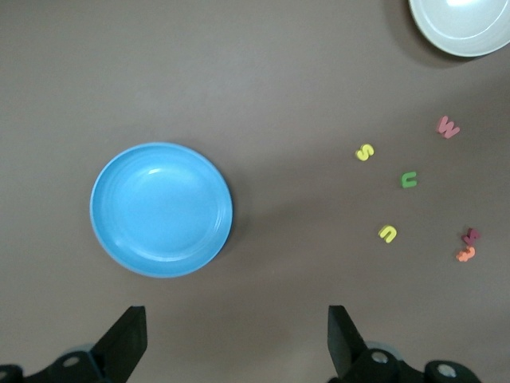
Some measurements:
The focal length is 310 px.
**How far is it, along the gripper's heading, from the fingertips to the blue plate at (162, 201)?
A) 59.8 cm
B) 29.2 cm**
B) 29.2 cm

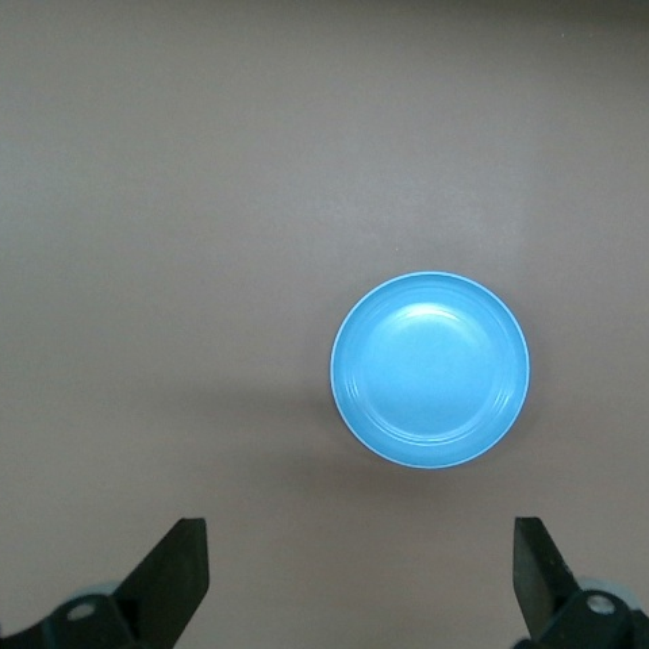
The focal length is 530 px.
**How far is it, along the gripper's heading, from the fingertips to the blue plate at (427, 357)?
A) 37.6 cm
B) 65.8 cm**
A) 37.6 cm

